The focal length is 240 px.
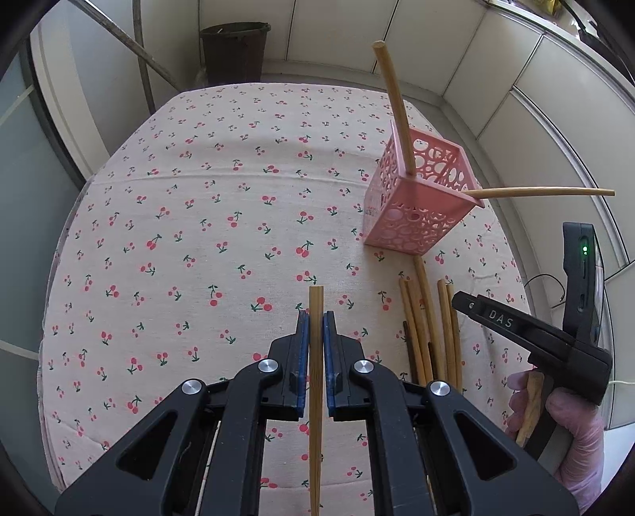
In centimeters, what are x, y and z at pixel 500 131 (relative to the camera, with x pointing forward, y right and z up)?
(64.8, 70.4, 49.2)

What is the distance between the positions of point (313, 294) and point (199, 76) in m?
0.947

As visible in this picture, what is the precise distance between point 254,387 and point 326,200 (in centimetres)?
22.1

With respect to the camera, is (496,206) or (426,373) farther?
(496,206)

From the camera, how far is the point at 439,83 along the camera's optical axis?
0.888 m

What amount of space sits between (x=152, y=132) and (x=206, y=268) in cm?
26.4

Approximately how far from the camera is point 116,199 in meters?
0.215

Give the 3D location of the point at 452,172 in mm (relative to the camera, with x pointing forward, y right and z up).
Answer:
(197, 129, 83)

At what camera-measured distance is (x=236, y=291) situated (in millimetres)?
199

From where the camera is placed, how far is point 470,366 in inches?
7.92

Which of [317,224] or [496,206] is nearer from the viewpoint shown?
[317,224]

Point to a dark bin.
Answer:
(234, 52)

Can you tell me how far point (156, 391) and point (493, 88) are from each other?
1.255m

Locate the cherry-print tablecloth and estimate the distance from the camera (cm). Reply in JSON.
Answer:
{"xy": [199, 238], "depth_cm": 21.3}

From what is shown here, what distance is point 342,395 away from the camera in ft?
0.207

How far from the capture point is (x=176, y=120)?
0.287 m

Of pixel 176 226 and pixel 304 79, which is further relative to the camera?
pixel 304 79

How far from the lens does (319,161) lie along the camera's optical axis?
0.918ft

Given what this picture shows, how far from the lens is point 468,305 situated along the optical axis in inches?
7.36

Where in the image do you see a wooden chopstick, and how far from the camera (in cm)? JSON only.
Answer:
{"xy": [316, 296], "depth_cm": 13.1}

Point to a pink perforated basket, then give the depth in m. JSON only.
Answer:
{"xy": [413, 214], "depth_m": 0.188}
